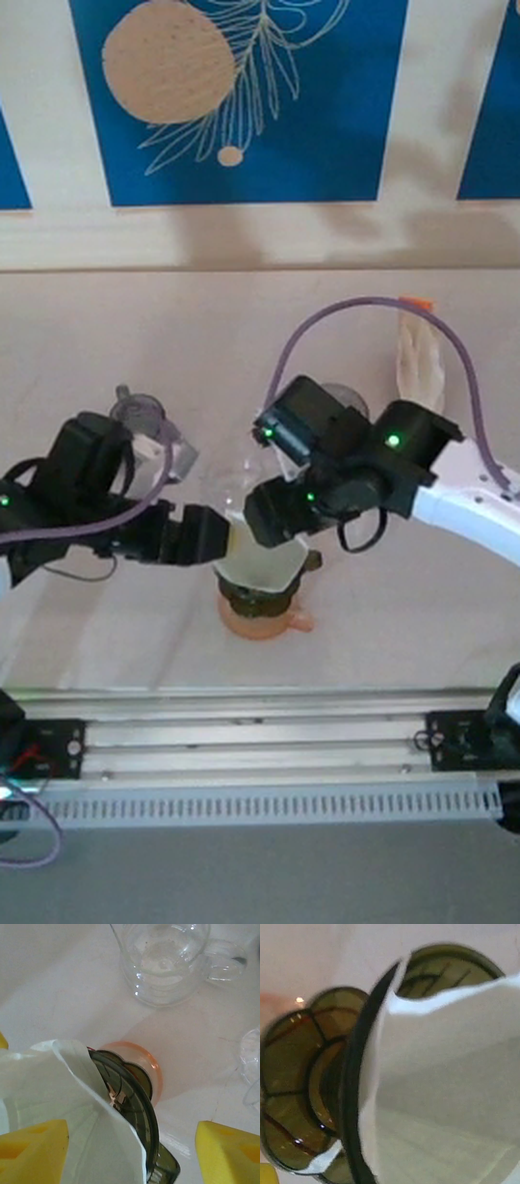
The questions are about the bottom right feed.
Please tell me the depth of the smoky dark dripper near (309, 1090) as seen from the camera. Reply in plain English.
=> The distance between the lens and the smoky dark dripper near (309, 1090) is 17.5cm.
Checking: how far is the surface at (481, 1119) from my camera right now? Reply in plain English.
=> Seen from the camera, the surface at (481, 1119) lies at a depth of 16.1cm.
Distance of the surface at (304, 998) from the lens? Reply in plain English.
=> The range from the camera to the surface at (304, 998) is 27.4cm.
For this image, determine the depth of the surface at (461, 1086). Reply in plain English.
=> The distance from the camera to the surface at (461, 1086) comes out to 16.4cm.
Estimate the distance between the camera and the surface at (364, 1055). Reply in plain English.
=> From the viewpoint of this photo, the surface at (364, 1055) is 10.3cm away.
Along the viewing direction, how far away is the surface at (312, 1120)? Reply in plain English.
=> Looking through the camera, the surface at (312, 1120) is about 17.6cm away.
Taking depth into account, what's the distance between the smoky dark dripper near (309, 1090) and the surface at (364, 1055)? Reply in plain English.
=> Taking depth into account, the smoky dark dripper near (309, 1090) and the surface at (364, 1055) are 8.0cm apart.
